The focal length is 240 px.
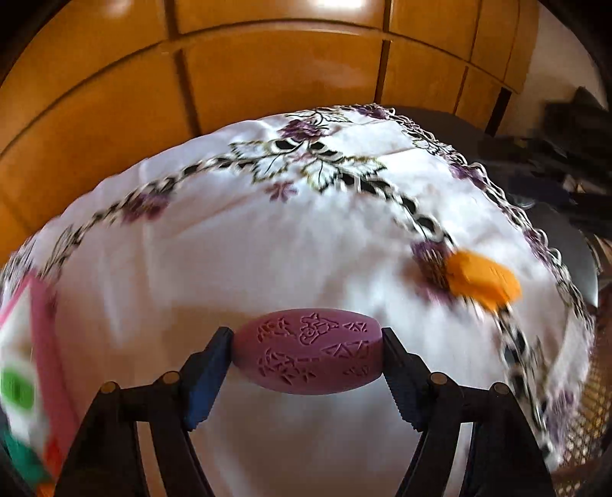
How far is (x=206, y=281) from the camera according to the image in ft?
0.505

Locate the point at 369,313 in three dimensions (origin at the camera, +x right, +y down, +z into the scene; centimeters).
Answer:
(4.2, 2.9, 14.5)

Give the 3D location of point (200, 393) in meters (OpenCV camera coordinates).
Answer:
(-0.036, 0.044, 0.068)

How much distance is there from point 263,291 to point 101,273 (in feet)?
0.505

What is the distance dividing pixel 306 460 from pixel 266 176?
0.758 feet

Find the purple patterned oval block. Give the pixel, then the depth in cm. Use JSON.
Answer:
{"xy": [308, 356], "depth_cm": 8.9}

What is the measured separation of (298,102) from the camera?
1.148ft

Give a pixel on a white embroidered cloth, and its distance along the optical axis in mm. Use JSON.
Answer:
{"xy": [268, 260], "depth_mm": 166}

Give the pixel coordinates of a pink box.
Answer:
(46, 344)

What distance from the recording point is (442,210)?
0.661 feet

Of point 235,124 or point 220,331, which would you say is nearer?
point 220,331

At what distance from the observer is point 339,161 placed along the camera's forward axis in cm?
23.4

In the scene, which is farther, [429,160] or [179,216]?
[429,160]

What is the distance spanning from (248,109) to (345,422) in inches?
16.75

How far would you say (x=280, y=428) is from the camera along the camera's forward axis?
0.106m

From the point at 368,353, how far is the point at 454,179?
257mm

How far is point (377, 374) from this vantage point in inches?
3.61

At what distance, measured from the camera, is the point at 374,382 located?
0.397 ft

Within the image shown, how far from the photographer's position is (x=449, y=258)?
156 millimetres
